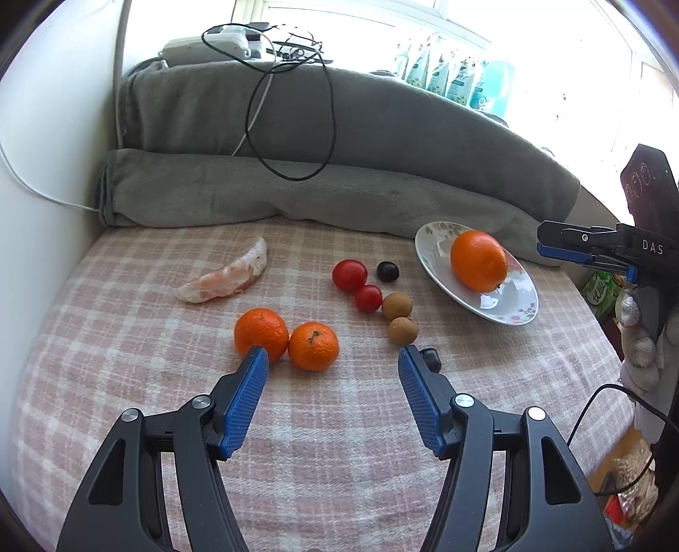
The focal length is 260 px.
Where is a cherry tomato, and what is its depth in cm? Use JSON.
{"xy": [350, 274], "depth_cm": 24.2}
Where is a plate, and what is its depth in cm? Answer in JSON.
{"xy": [512, 303], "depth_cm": 26.7}
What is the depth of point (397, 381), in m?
0.196
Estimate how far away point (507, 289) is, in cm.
29.0
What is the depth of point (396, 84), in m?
0.253
